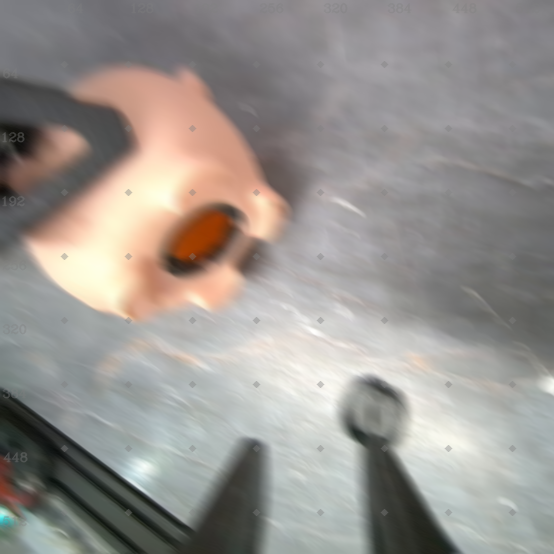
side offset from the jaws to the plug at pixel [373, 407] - 1.2 inches right
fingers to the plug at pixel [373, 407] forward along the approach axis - 2.7 inches
